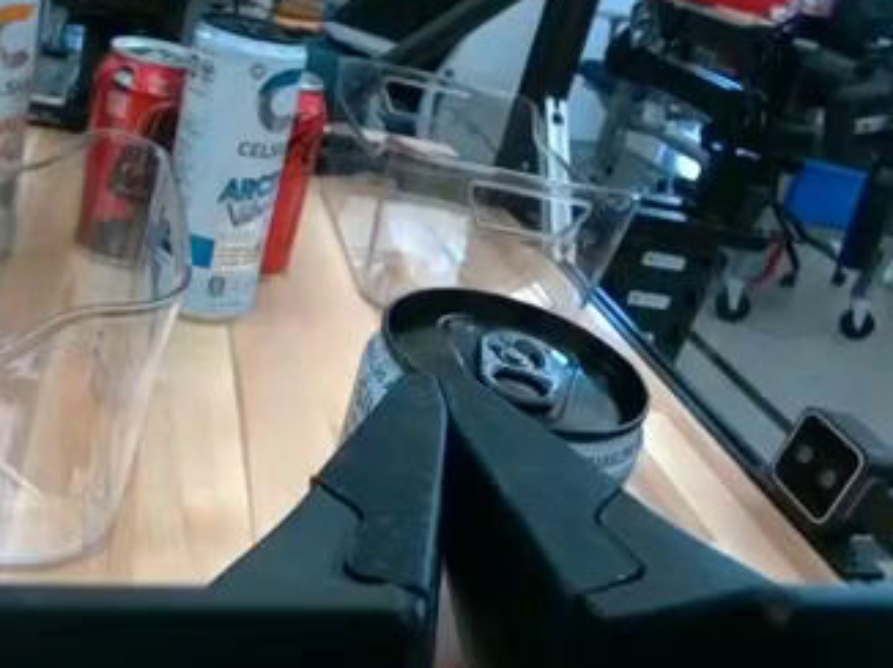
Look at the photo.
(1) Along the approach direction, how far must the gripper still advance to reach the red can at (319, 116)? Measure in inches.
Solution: That'd be 16.3 in.
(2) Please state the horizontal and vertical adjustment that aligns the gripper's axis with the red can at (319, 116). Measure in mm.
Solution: The gripper should go 31 mm left and 40 mm down.
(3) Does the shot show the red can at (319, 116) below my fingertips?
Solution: No.
